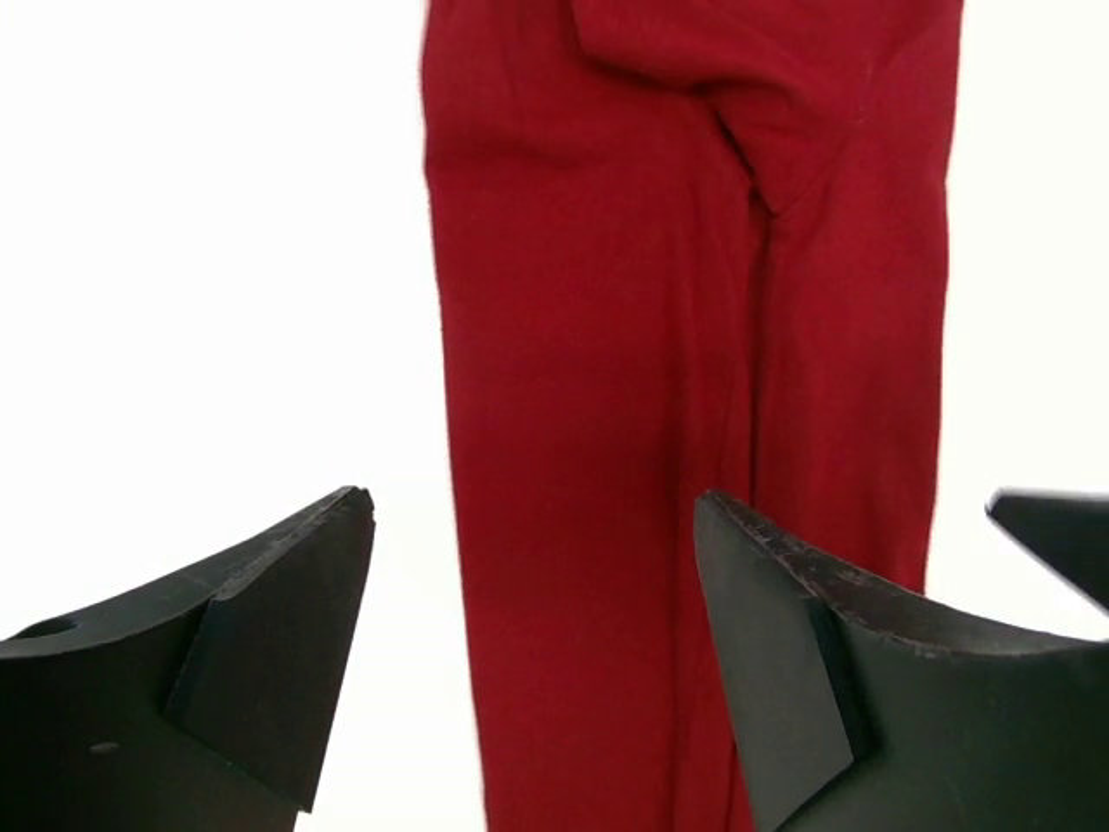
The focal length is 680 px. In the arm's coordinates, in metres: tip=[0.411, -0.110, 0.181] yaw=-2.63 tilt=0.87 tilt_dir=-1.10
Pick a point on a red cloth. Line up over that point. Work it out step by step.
Red cloth: at (690, 212)
Spot straight below the gripper: (529, 455)
Offset right in the image ≈ 0.072 m
Offset up in the image ≈ 0.110 m
Image right, in the arm's axes = (cos(yaw), sin(yaw)) = (cos(-2.63), sin(-2.63)) = (-0.872, -0.490)
Image up, in the arm's axes = (-sin(yaw), cos(yaw)) = (0.490, -0.872)
Move = offset right * image right + offset up * image up = 0.072 * (-0.872, -0.490) + 0.110 * (0.490, -0.872) = (-0.009, -0.131) m
New position = tip + move = (0.411, -0.110) + (-0.009, -0.131) = (0.402, -0.241) m
Length of the move = sqrt((-0.009)^2 + (-0.131)^2) = 0.131 m
Already lined up (within 0.02 m)? 0.131 >= 0.02, so no
